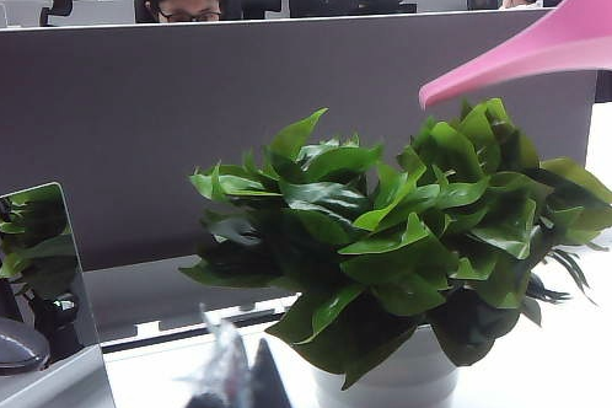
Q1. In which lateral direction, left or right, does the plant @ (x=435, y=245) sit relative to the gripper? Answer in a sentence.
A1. Horizontally, the plant @ (x=435, y=245) is offset from the gripper to the right.

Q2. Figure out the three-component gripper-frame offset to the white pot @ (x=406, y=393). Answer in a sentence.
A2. In the tool frame, the white pot is offset from the fingertips by 3.6 inches to the right, 12.4 inches down and 9.0 inches forward.

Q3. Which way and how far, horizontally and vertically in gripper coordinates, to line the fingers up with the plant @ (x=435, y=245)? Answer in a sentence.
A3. The in-plane displacement from the gripper axis to the plant @ (x=435, y=245) amounts to 3.2 inches to the right and 4.9 inches down.

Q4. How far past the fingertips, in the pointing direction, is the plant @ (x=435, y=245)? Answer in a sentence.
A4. Along the tool axis, the plant @ (x=435, y=245) sits beyond the tool tip by 7.0 inches.

